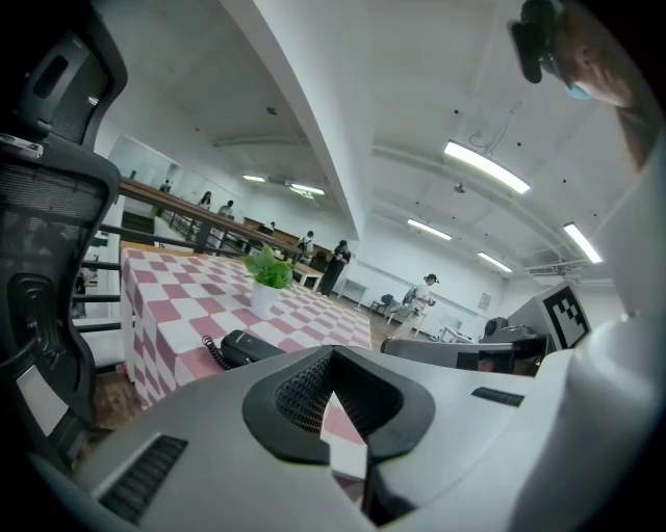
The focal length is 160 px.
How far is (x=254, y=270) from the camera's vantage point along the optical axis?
0.481 m

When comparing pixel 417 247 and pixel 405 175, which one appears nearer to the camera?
pixel 405 175

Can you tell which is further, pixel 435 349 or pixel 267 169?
pixel 267 169

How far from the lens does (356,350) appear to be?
9.7 cm

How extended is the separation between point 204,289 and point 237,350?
13.35 inches

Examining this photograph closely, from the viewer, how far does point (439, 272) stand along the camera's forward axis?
447.9 cm

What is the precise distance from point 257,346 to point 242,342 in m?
0.027

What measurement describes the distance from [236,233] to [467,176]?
365.0cm

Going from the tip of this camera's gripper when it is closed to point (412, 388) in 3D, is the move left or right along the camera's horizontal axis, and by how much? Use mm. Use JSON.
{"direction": "right", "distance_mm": 24}

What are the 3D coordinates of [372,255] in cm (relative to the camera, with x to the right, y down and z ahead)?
(130.7, -37.0, 502.0)

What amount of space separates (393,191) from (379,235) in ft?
5.214

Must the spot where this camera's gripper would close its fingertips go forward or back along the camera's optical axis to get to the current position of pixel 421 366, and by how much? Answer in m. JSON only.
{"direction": "back", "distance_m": 0.046}

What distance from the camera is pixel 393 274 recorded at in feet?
15.816

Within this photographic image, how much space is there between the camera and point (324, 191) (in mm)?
4478

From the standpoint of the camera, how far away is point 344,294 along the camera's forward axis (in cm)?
516.8

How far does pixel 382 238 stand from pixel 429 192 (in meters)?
2.120

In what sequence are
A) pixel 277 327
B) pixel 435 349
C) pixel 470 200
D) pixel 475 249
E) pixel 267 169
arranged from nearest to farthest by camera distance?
pixel 435 349
pixel 277 327
pixel 470 200
pixel 475 249
pixel 267 169

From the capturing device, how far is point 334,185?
2292 millimetres

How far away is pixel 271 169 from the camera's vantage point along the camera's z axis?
4.910 metres

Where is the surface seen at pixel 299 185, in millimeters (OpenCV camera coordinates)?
(-1041, -2585, 4622)

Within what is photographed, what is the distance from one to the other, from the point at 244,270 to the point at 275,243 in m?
0.740

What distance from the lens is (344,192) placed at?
8.059 ft

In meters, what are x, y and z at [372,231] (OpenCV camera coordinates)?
(1.333, -1.176, 5.067)

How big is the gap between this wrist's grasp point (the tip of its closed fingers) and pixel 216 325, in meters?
0.362

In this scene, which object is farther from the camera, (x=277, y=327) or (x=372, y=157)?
(x=372, y=157)

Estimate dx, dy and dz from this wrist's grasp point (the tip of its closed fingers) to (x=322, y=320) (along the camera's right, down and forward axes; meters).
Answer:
(-0.051, 0.186, 0.560)

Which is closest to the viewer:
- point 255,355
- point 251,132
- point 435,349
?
point 435,349
